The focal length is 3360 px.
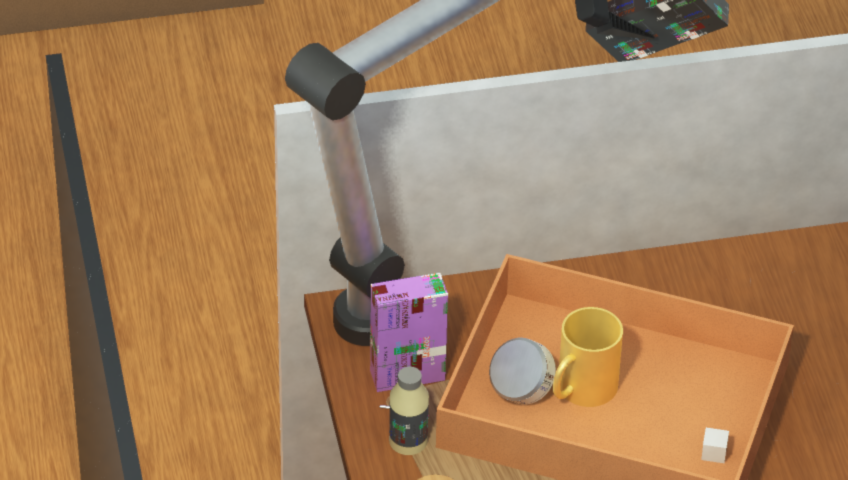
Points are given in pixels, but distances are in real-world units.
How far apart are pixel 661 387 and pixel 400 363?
351 millimetres

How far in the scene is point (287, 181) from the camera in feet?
15.249

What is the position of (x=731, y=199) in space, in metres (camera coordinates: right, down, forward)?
(0.444, -0.058, 4.853)

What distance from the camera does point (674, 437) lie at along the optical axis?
4418 millimetres

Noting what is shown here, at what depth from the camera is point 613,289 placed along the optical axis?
452.4 centimetres

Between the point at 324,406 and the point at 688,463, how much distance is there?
0.780 metres

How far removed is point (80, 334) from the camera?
4.260m

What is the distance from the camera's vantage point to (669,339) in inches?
178.84

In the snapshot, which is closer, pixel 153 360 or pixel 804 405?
pixel 804 405

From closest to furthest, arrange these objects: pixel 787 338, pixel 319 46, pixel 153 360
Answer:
pixel 319 46
pixel 787 338
pixel 153 360

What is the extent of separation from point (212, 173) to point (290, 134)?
127.5cm

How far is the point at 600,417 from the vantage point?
4440 millimetres

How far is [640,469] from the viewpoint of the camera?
14.108 feet

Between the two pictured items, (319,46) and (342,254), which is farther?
(342,254)

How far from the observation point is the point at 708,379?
4.492m

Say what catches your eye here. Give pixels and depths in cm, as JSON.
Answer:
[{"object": "bottle", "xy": [408, 413], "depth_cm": 433.4}, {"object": "box", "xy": [408, 329], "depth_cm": 439.8}]

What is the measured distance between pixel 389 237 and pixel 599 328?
436 mm

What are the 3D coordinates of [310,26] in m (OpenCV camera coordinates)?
(-0.207, -0.389, 6.125)
